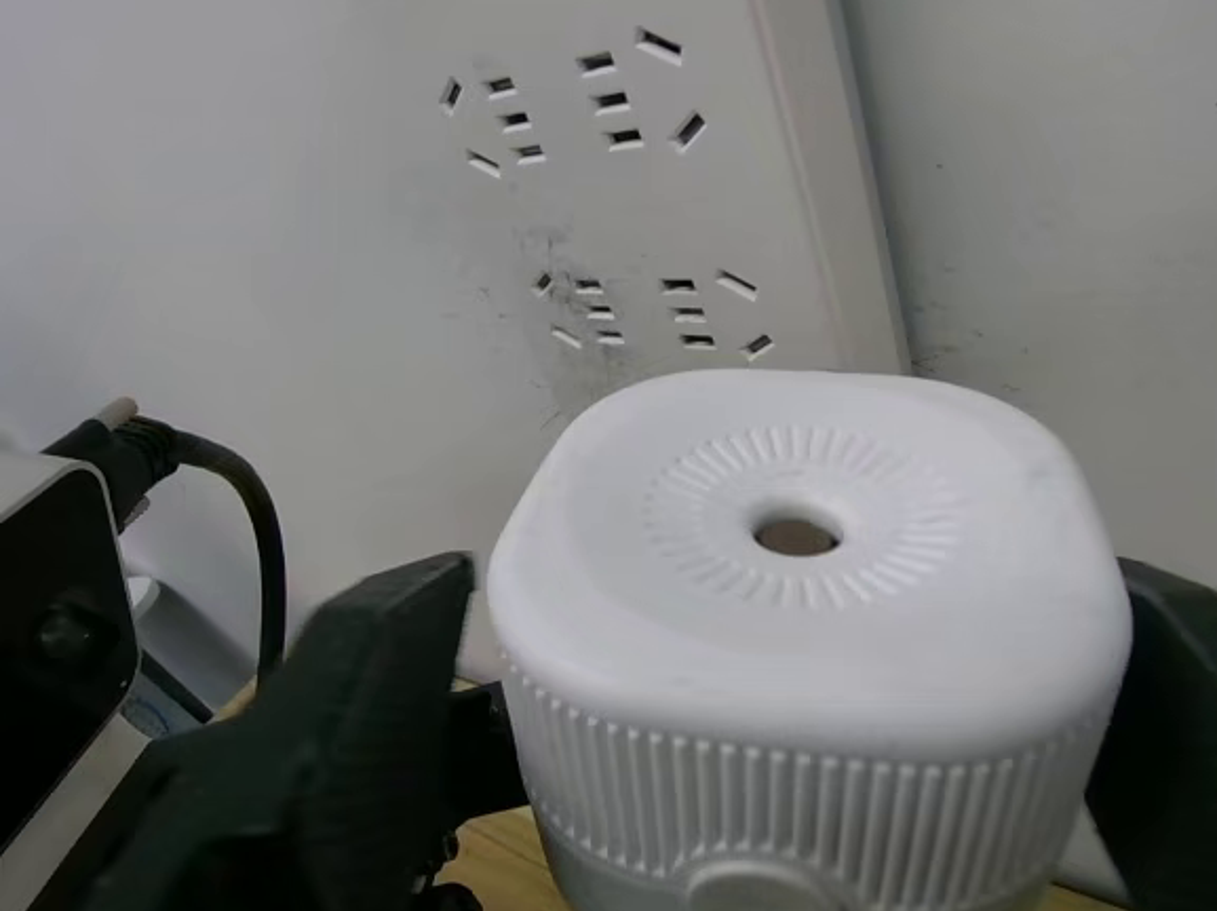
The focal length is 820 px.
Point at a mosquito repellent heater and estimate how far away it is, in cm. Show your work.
Pixel: (813, 610)
Edges: (507, 683), (1116, 683)
Size in the image = 1116 - 507 = 609 px
Actual size ~ 5.2 cm
Distance from the camera = focal length * actual size / size in the image = 820 * 5.2 / 609 = 7.0 cm
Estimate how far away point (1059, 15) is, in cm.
13.2
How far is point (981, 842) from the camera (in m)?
0.07
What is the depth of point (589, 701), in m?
0.07
